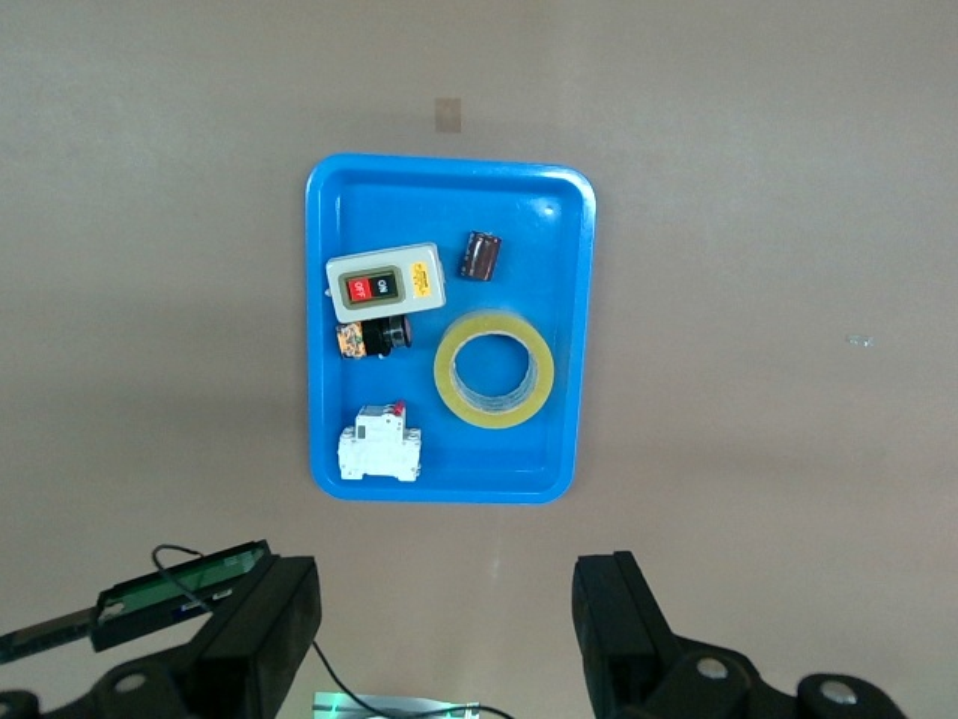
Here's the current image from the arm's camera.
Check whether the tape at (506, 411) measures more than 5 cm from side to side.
yep
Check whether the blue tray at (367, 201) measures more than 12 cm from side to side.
yep
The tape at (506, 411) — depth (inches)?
21.8 in
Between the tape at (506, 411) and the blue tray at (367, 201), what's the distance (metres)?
0.238 m
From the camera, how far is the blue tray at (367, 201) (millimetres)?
546 mm
